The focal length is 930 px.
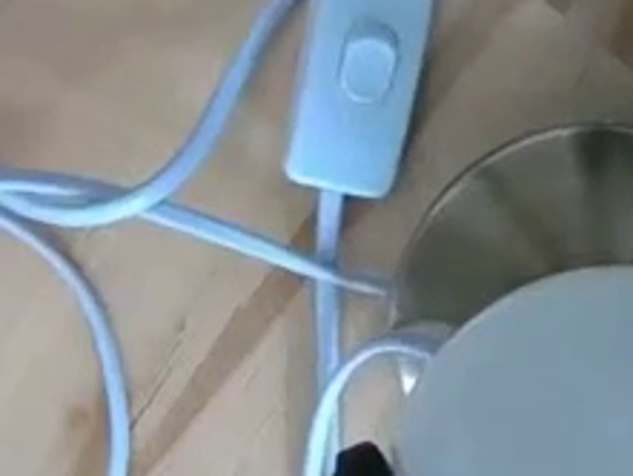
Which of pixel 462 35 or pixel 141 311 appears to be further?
pixel 141 311

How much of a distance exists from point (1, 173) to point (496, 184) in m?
0.129

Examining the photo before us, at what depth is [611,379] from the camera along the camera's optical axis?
0.091 m

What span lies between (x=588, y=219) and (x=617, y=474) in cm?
14.2

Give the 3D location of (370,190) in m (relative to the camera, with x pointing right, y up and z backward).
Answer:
(0.014, 0.011, -0.231)

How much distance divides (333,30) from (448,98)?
33 mm

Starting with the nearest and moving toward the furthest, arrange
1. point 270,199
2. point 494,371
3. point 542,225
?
1. point 494,371
2. point 542,225
3. point 270,199

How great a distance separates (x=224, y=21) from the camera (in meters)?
0.249

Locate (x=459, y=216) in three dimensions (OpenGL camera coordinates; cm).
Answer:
(3.6, 0.5, -22.9)

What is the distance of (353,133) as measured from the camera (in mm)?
229

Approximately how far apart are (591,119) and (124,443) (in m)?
0.153

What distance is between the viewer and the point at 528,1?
231 mm

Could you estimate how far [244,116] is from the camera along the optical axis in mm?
250

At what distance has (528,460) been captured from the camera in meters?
0.092

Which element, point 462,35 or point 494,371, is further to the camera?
point 462,35

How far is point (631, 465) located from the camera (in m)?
0.089

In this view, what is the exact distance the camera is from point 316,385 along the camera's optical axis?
25.4 centimetres

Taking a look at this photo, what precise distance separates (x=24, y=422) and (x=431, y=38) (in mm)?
151

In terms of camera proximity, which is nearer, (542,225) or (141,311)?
(542,225)

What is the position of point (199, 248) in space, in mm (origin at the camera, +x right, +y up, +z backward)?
(-29, -3, -257)

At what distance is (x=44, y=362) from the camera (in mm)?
270

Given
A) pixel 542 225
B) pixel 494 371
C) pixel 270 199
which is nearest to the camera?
pixel 494 371

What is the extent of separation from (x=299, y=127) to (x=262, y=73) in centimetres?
2.6
